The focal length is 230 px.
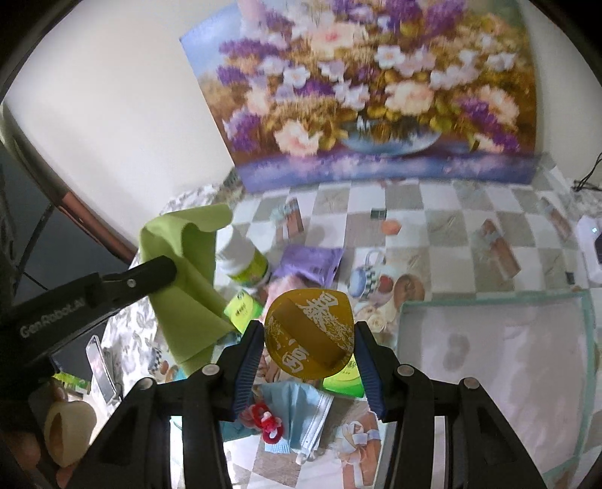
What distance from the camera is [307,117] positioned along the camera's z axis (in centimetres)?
33.1

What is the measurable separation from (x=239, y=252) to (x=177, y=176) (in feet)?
1.74

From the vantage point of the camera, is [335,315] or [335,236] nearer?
[335,315]

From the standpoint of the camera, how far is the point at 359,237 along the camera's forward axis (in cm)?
33.2

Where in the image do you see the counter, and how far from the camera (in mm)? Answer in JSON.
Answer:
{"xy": [452, 233], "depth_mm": 279}

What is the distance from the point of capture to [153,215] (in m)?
0.84

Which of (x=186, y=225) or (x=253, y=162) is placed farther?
(x=253, y=162)

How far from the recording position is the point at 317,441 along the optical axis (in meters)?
0.20

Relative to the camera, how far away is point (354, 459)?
18.5 centimetres

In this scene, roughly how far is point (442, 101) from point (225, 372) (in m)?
0.41

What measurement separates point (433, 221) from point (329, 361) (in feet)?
0.93

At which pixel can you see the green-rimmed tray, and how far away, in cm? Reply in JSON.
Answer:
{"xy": [488, 301], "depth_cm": 20.5}

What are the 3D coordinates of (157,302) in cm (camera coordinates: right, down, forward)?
(-9.4, 2.3, 12.4)

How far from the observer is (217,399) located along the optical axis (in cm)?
6.7

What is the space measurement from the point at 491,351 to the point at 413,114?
347mm

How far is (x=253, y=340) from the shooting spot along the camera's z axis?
10.2 cm

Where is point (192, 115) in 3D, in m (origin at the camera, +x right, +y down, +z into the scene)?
(-0.279, -0.370, 0.433)

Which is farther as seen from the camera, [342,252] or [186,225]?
[342,252]

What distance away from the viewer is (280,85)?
0.29m
